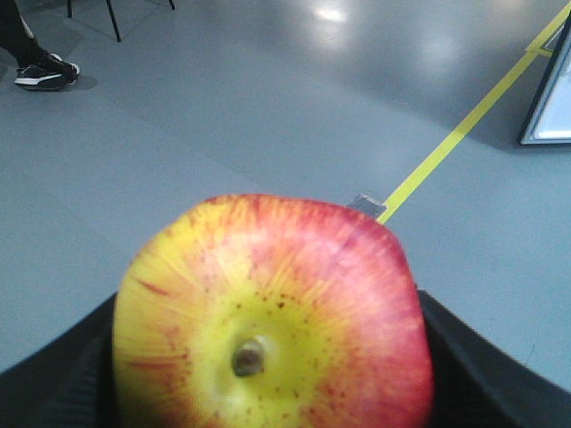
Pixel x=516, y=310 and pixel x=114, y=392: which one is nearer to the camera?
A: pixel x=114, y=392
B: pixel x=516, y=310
A
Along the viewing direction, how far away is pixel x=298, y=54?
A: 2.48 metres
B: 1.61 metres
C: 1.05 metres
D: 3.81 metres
A
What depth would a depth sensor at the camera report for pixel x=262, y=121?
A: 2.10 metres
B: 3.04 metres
A
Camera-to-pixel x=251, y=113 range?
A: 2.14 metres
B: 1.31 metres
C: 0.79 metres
A
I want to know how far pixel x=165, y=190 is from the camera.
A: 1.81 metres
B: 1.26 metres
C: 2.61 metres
A
